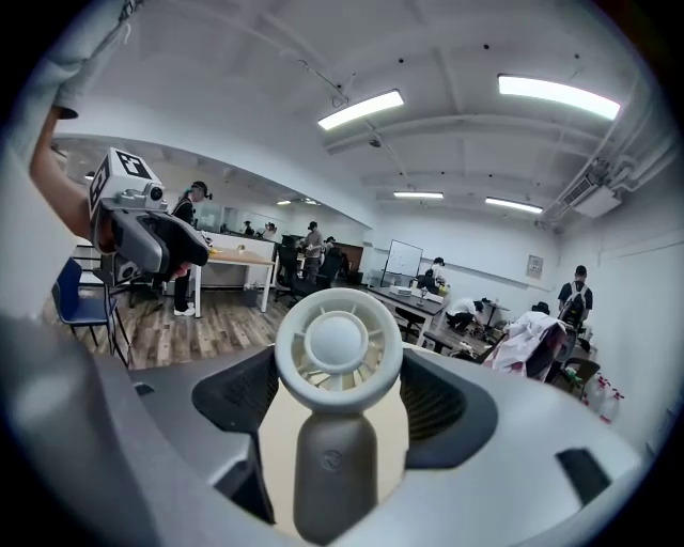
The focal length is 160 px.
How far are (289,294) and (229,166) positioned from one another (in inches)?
104.34

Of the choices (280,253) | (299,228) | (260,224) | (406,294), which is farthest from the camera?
(299,228)

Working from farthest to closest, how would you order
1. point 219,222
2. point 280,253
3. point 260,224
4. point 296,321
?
point 260,224, point 219,222, point 280,253, point 296,321

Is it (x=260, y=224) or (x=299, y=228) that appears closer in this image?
(x=260, y=224)

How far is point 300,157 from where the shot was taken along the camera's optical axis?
303.0cm

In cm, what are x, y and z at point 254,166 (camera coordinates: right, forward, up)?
(-161.5, 243.8, 189.6)

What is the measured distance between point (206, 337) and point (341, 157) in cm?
457.2

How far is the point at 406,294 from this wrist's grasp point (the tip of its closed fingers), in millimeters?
2018

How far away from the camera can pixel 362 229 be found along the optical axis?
225.44 inches

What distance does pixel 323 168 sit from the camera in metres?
3.52

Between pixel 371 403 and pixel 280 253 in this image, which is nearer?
pixel 371 403

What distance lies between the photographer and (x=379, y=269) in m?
5.47

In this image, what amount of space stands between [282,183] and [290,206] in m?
2.84

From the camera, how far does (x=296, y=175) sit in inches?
122.15

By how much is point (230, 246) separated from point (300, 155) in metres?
2.39

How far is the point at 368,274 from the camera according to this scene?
18.491ft

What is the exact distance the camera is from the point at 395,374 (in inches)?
2.50

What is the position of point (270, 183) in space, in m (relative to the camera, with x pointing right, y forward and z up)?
(-1.491, 2.936, 1.786)

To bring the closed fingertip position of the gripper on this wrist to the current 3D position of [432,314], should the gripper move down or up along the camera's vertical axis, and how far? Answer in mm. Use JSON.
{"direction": "down", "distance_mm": 378}

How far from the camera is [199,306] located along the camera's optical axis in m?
1.51

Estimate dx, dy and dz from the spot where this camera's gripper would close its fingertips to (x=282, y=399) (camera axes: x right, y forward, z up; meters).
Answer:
(-0.142, 0.213, -0.264)

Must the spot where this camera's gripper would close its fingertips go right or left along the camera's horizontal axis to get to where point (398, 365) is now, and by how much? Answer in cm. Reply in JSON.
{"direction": "right", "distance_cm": 3.2}

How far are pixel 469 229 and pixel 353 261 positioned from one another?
3868 mm

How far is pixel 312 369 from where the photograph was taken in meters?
0.07

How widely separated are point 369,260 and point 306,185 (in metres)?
3.27

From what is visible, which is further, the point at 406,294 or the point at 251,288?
the point at 251,288

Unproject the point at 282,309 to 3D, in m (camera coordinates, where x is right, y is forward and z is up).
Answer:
(-0.987, 2.498, -0.645)
